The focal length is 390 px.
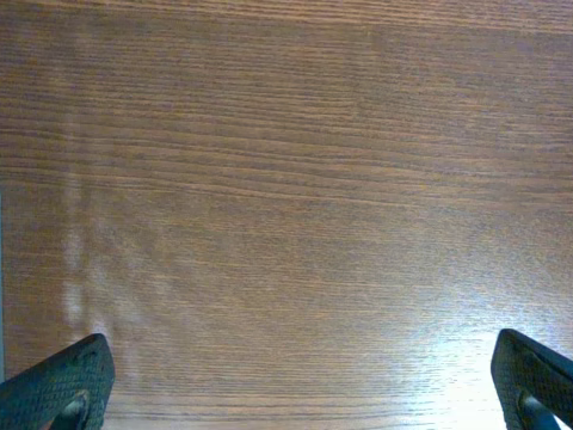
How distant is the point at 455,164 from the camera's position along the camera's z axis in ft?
0.766

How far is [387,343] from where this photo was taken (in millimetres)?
257

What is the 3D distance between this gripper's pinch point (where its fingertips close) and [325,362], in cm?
18.1

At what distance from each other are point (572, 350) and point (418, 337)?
10.6 centimetres

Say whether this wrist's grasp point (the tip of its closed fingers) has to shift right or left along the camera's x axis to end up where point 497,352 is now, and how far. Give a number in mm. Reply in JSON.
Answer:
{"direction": "right", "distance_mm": 48}

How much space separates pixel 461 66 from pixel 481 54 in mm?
13

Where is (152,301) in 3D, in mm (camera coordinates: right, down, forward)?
(-88, 57, 261)

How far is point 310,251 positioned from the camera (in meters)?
0.249

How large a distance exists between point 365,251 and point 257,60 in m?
0.134

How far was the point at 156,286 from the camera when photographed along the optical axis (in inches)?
10.18

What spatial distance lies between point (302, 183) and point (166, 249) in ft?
0.319

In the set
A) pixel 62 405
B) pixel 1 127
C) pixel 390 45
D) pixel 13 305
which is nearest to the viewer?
pixel 62 405

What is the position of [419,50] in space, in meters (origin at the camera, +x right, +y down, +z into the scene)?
(0.078, -0.096, 0.223)

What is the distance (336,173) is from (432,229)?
7.1 cm

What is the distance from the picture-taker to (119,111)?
0.785 feet

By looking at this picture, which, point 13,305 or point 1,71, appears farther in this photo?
point 13,305

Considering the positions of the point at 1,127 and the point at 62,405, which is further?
the point at 1,127

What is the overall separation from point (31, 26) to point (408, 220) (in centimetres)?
25.4

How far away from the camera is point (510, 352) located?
8.5 cm

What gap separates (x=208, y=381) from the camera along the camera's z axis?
0.884 feet

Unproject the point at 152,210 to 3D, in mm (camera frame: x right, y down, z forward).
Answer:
(-85, -3, 249)

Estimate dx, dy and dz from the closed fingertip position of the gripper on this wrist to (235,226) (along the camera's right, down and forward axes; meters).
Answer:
(-0.036, -0.027, 0.153)

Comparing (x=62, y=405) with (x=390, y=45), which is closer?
(x=62, y=405)

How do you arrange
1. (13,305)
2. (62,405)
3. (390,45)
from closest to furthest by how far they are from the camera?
(62,405) → (390,45) → (13,305)

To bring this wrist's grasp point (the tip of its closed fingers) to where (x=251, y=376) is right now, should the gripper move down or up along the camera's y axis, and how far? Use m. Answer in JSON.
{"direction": "down", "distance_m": 0.077}

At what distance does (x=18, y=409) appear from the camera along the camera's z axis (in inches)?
2.64

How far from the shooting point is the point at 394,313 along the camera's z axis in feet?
0.830
